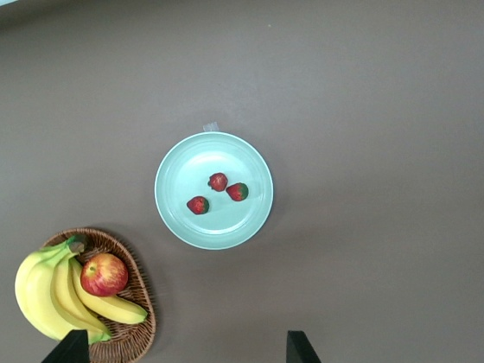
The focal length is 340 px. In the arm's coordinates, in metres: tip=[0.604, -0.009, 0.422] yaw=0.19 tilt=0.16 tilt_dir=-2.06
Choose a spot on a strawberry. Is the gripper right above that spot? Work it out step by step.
Strawberry: pixel (238, 190)
Going straight down, the gripper lands at: (228, 196)
Gap right in the image ≈ 0.018 m
Gap up in the image ≈ 0.012 m
Image right, in the arm's axes = (cos(yaw), sin(yaw)) = (cos(0.19), sin(0.19)) = (0.982, 0.189)
Image up, in the arm's axes = (-sin(yaw), cos(yaw)) = (-0.189, 0.982)
Move = gap right * image right + gap up * image up = 0.018 * (0.982, 0.189) + 0.012 * (-0.189, 0.982) = (0.015, 0.015) m
Goal = tip + move = (0.604, -0.009) + (0.015, 0.015) = (0.619, 0.006) m
Distance to move = sqrt(0.015^2 + 0.015^2) = 0.021 m
Lined up (within 0.02 m)? 0.021 >= 0.02, so no
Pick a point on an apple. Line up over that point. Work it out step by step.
Apple: pixel (105, 276)
Going straight down, the gripper lands at: (228, 196)
Gap right in the image ≈ -0.202 m
Gap up in the image ≈ -0.122 m
Image right, in the arm's axes = (cos(yaw), sin(yaw)) = (cos(0.19), sin(0.19)) = (0.982, 0.189)
Image up, in the arm's axes = (-sin(yaw), cos(yaw)) = (-0.189, 0.982)
Move = gap right * image right + gap up * image up = -0.202 * (0.982, 0.189) + (-0.122) * (-0.189, 0.982) = (-0.175, -0.158) m
Goal = tip + move = (0.604, -0.009) + (-0.175, -0.158) = (0.429, -0.167) m
Distance to move = sqrt((-0.175)^2 + (-0.158)^2) = 0.236 m
Lined up to begin with (within 0.02 m)? 0.236 >= 0.02, so no
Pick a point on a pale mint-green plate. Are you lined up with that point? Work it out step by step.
Pale mint-green plate: pixel (202, 155)
Going straight down, the gripper lands at: (228, 196)
Gap right in the image ≈ -0.044 m
Gap up in the image ≈ 0.069 m
Image right, in the arm's axes = (cos(yaw), sin(yaw)) = (cos(0.19), sin(0.19)) = (0.982, 0.189)
Image up, in the arm's axes = (-sin(yaw), cos(yaw)) = (-0.189, 0.982)
Move = gap right * image right + gap up * image up = -0.044 * (0.982, 0.189) + 0.069 * (-0.189, 0.982) = (-0.056, 0.059) m
Goal = tip + move = (0.604, -0.009) + (-0.056, 0.059) = (0.548, 0.050) m
Distance to move = sqrt((-0.056)^2 + 0.059^2) = 0.081 m
Lined up (within 0.02 m)? 0.081 >= 0.02, so no
